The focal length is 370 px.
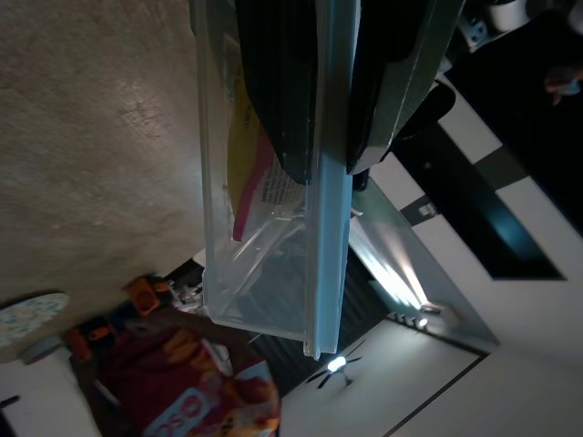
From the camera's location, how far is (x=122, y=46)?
262 millimetres

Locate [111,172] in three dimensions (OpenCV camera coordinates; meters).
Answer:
(-0.191, -0.044, 0.391)

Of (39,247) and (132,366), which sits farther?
(132,366)

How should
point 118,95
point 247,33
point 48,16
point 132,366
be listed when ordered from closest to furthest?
point 247,33, point 48,16, point 118,95, point 132,366

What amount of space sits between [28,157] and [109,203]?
152 millimetres

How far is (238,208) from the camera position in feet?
0.492

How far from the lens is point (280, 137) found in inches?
3.27

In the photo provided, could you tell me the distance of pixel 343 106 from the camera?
8.6 cm

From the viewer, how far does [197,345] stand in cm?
92.7

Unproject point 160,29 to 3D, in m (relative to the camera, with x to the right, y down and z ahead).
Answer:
(-0.094, -0.133, 0.265)

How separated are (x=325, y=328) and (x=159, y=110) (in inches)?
11.22

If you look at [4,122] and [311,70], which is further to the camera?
[4,122]

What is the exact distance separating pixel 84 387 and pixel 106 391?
53 millimetres

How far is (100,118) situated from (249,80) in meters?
0.290

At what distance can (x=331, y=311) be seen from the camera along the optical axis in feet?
0.436

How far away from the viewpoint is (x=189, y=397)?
2.949ft

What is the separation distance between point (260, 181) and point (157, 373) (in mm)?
931

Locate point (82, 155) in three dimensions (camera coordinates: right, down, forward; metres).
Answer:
(-0.193, -0.054, 0.339)

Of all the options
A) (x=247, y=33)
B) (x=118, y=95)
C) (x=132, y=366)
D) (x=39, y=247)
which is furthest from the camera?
(x=132, y=366)

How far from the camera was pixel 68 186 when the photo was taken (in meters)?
0.367

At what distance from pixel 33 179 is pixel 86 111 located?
9.0 centimetres

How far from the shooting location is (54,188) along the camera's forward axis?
1.172 ft

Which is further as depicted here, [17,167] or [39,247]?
[39,247]
